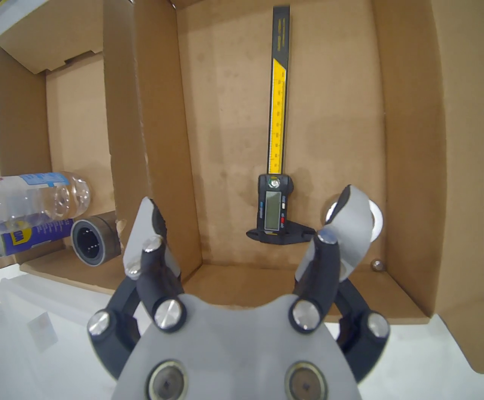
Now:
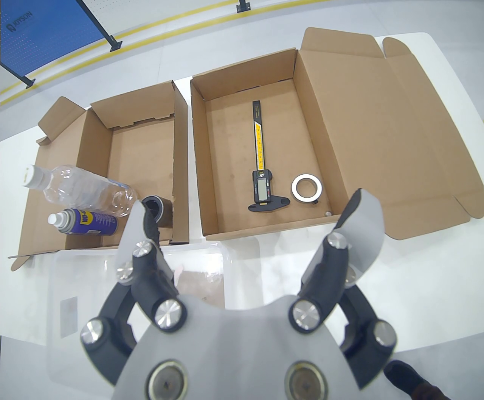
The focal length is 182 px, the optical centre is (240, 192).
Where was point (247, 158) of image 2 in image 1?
[252, 144]
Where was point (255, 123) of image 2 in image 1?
[273, 64]
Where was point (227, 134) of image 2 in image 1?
[218, 87]
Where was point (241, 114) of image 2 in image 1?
[246, 42]
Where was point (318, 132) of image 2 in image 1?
[413, 115]
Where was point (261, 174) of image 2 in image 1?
[275, 182]
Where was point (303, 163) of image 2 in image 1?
[357, 167]
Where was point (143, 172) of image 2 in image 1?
[91, 150]
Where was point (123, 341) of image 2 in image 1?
on the gripper
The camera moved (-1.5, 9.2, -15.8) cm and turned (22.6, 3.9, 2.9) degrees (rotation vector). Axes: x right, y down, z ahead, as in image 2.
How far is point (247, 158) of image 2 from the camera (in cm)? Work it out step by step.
In image 1: (252, 144)
Lens distortion: small
Corrected for the turn = (252, 144) rotated by (-22.6, -3.9, -2.9) degrees = (239, 217)
Parallax in y = 217 - 158 = 59 px
Pixels from centre = 217 - 192 = 25 px
Depth = (focal length × move down - pixels from centre × move ahead) / parallax = (182 × 9.2 - 25 × (-15.8)) / 59 = (1674.4 - (-395)) / 59 = 2069.4 / 59 = 35.1 cm
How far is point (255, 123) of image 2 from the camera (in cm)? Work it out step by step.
In image 1: (273, 64)
Lens distortion: small
Corrected for the turn = (273, 64) rotated by (-22.6, -3.9, -2.9) degrees = (252, 151)
Parallax in y = 151 - 123 = 28 px
Pixels from centre = 151 - 192 = -41 px
Depth = (focal length × move down - pixels from centre × move ahead) / parallax = (182 × 9.2 - (-41) × (-15.8)) / 28 = (1674.4 - 647.8) / 28 = 1026.6 / 28 = 36.7 cm
